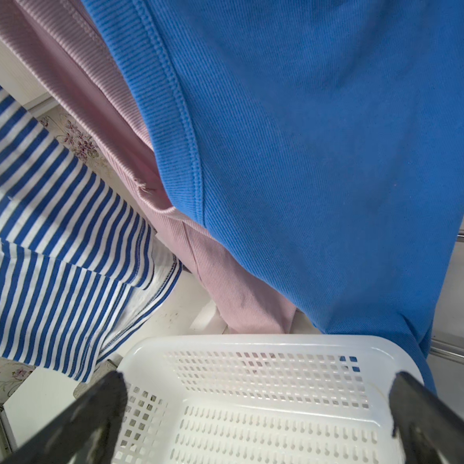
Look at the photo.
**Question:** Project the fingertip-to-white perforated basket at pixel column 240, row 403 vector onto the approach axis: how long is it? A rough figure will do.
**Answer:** 160 millimetres

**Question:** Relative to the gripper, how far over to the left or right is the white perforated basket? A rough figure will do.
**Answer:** 21 millimetres to the left

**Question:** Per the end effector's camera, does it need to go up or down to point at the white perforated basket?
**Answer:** down

